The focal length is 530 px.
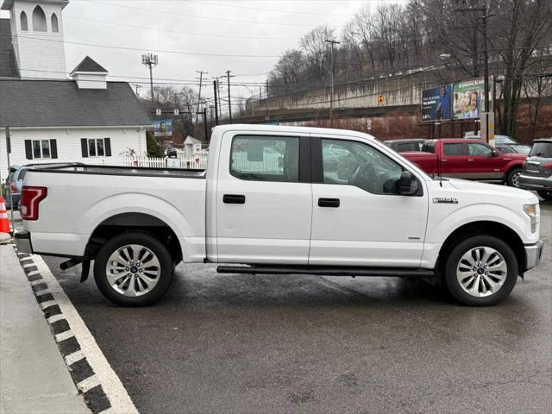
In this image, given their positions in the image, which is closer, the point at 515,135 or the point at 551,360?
the point at 551,360

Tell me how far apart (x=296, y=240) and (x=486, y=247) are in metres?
2.12

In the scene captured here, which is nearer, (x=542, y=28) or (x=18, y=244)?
(x=18, y=244)

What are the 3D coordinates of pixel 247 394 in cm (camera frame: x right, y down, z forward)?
(-21, 137, 389)

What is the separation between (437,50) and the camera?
193 feet

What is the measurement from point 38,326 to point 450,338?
3984mm

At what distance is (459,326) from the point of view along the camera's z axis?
17.6 feet

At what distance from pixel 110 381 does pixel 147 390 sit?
305 millimetres

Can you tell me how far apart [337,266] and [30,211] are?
338 cm

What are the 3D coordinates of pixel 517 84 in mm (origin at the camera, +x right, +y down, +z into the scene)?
(17935, -9144, 39750)

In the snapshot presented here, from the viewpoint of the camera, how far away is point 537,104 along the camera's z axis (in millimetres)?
42906

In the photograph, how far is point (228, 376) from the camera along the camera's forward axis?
420 cm

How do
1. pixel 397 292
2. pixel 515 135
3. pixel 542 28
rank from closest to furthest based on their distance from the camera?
pixel 397 292
pixel 542 28
pixel 515 135

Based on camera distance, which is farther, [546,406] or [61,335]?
[61,335]

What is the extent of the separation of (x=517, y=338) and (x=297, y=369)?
2244mm

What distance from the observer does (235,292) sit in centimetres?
662

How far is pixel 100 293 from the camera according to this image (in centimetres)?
650

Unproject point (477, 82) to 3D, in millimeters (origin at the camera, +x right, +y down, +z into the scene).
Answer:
(12745, -7887, 33812)

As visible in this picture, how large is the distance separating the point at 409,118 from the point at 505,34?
15.4m

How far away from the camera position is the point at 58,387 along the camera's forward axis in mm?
3932

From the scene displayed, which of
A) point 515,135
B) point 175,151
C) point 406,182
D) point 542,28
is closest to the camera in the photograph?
point 406,182

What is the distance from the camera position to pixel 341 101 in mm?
78375

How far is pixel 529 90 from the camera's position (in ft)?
147
